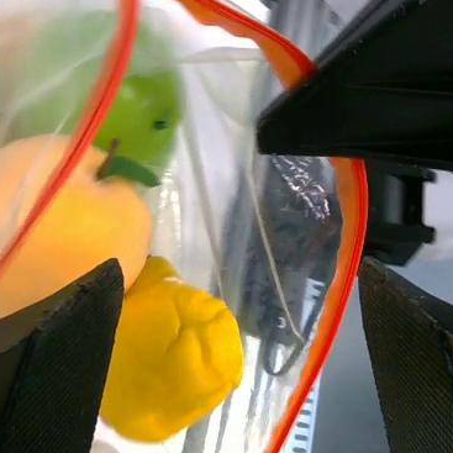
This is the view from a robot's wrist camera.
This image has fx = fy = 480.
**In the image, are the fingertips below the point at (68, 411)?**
no

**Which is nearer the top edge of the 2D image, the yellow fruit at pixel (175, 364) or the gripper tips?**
the gripper tips

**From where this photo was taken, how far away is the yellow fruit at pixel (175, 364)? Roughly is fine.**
about 19cm

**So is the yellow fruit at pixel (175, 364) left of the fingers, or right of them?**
left

